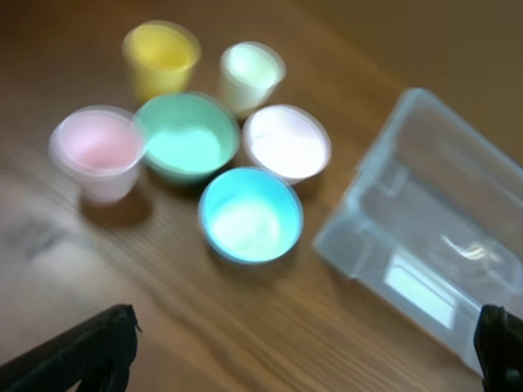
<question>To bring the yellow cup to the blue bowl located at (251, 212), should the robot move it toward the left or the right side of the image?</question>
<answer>right</answer>
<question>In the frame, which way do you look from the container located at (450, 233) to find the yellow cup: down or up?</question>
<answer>up</answer>
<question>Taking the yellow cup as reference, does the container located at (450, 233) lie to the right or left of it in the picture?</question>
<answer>right</answer>
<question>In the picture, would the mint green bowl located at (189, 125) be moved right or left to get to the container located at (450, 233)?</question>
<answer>right</answer>
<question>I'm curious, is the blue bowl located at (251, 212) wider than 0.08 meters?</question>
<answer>yes</answer>
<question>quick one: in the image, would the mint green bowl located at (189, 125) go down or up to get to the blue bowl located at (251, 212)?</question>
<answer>down</answer>
